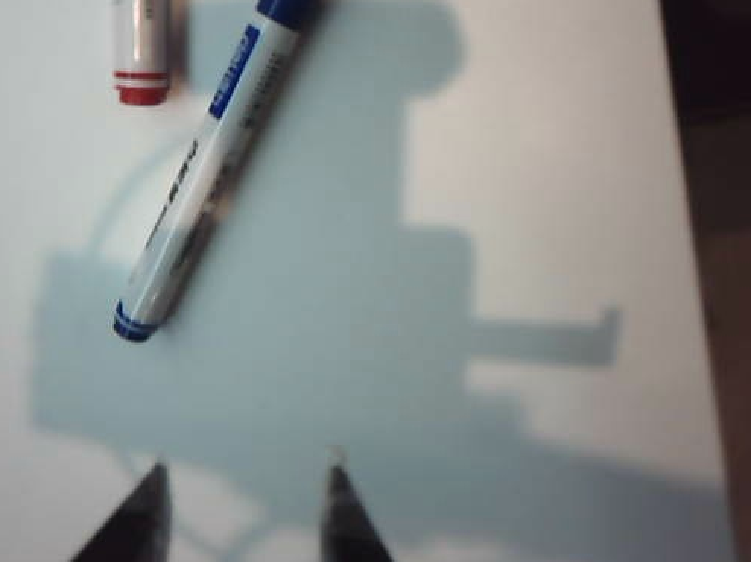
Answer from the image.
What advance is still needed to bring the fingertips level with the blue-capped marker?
12.7 centimeters.

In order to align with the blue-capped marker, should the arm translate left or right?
Left.

